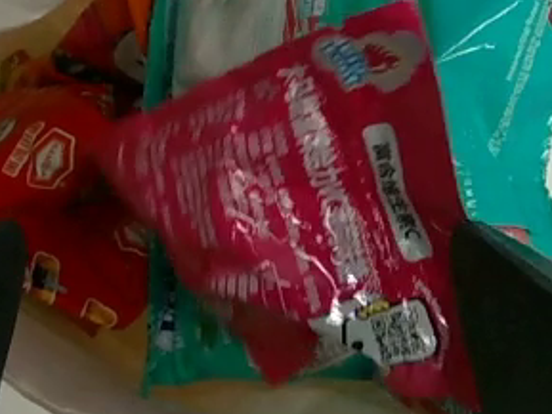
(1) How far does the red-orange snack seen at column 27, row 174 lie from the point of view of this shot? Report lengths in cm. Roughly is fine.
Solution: 21
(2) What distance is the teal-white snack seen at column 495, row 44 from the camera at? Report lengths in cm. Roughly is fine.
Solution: 15
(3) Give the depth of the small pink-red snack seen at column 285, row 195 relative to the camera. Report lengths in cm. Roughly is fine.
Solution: 16
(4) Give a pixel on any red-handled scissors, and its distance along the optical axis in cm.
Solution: No red-handled scissors visible
